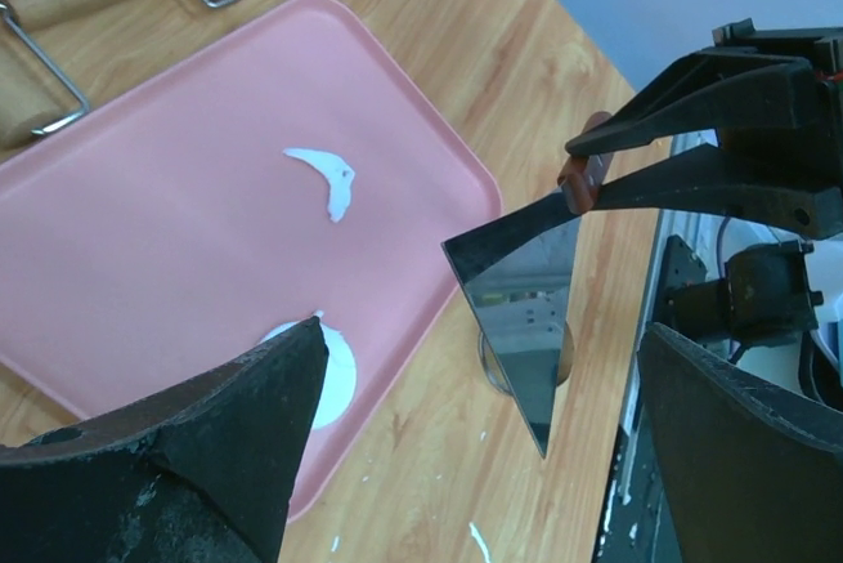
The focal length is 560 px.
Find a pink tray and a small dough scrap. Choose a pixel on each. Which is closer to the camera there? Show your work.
Pink tray: pixel (144, 241), depth ≈ 29.1 cm
Small dough scrap: pixel (326, 162), depth ≈ 37.4 cm
Compare the depths: 29.1 < 37.4
Answer: pink tray
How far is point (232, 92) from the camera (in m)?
0.345
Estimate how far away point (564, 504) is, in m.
0.434
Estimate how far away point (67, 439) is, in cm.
7.0
